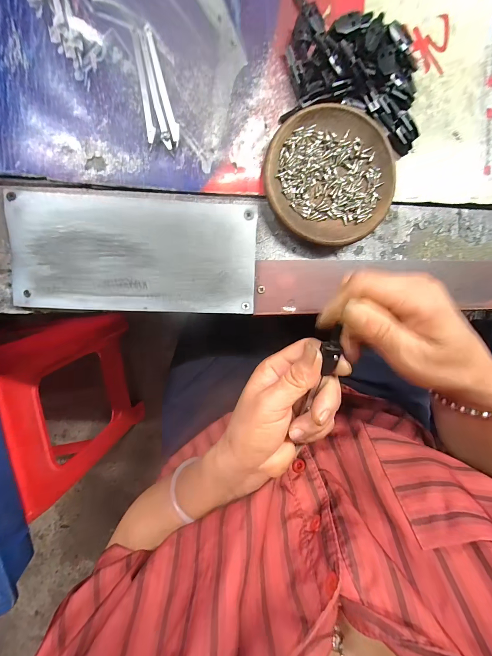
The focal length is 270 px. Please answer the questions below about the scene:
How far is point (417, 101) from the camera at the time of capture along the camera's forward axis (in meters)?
0.256

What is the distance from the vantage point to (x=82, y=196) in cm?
22.6

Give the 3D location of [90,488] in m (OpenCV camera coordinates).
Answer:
(-0.502, 0.516, 0.882)

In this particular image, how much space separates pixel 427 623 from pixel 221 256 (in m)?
0.273

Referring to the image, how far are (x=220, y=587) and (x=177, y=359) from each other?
0.883ft

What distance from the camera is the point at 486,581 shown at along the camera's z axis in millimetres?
167

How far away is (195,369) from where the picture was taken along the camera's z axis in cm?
35.7

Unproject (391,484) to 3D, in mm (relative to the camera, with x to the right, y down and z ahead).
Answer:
(118, 127, 222)

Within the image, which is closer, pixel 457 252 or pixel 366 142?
pixel 366 142

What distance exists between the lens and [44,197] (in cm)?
22.2

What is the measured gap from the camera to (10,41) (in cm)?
21.5

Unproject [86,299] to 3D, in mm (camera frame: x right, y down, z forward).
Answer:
(-134, -23, 229)

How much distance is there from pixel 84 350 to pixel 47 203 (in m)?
0.466

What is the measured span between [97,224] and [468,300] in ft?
1.168

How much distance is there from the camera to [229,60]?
0.756 ft

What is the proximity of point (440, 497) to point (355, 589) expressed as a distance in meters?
0.091

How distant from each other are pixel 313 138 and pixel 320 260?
10.5cm

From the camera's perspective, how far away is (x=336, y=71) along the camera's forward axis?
0.231m

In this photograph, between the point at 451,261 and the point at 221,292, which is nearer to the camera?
the point at 221,292

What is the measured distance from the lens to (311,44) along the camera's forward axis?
22.9 cm

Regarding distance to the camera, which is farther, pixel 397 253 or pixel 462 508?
pixel 397 253
